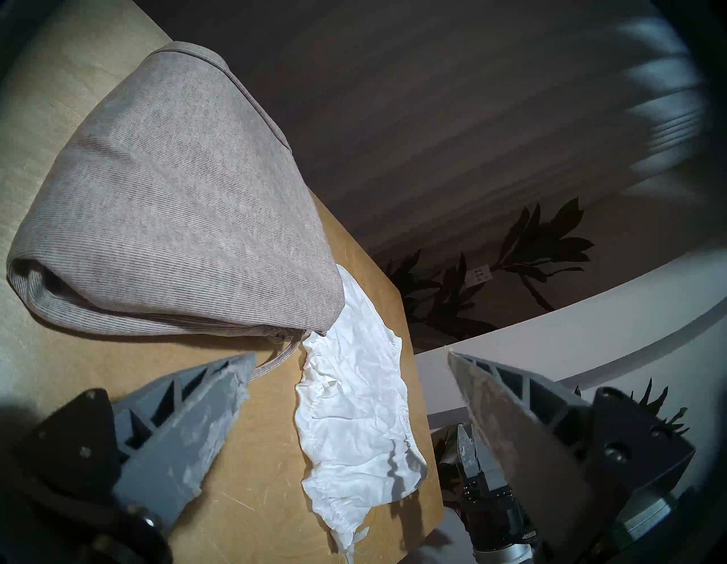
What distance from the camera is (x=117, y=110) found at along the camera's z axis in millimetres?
148

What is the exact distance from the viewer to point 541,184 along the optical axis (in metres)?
1.210

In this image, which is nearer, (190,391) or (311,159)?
(190,391)

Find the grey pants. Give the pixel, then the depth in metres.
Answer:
(177,221), 0.160 metres

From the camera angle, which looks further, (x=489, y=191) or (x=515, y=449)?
(x=489, y=191)

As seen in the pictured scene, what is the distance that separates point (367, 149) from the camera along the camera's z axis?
100.0cm

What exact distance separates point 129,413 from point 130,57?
0.358 m

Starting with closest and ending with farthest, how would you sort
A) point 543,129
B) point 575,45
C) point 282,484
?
point 282,484 → point 575,45 → point 543,129

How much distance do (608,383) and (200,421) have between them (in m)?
1.571

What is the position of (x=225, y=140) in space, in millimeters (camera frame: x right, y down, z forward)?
(-107, -113, 210)

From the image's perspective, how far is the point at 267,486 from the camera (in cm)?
21.0

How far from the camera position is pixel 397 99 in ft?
2.828

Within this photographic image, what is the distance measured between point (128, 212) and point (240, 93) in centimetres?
17.0

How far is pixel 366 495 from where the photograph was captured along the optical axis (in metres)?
0.305

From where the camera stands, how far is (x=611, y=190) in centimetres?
125.8

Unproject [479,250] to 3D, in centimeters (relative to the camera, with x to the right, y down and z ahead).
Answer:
(70.1, -17.2, 155.6)

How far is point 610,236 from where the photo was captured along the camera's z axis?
1228mm

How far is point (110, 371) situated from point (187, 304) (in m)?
0.070
